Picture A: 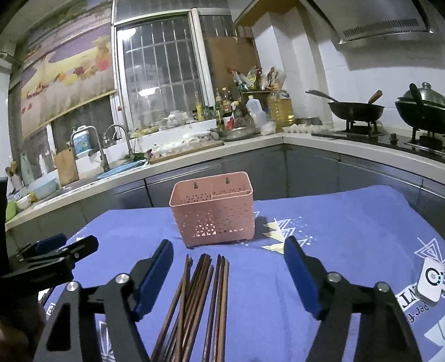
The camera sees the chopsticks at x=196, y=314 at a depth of 21.5 cm.
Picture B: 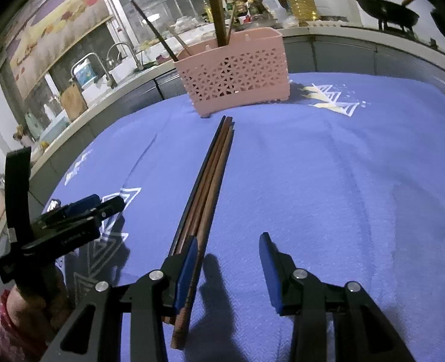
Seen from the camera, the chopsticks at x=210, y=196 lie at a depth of 16.3 cm.
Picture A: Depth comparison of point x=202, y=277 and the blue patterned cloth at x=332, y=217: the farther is the blue patterned cloth at x=332, y=217.
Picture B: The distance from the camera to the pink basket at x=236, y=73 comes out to 23.4 cm.
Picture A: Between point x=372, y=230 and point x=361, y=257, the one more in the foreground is point x=361, y=257.
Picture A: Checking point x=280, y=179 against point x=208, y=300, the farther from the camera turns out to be point x=280, y=179.
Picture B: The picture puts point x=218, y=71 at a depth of 23.3 cm.
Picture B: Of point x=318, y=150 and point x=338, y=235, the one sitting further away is point x=318, y=150.
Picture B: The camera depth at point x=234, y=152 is 20.1 cm.
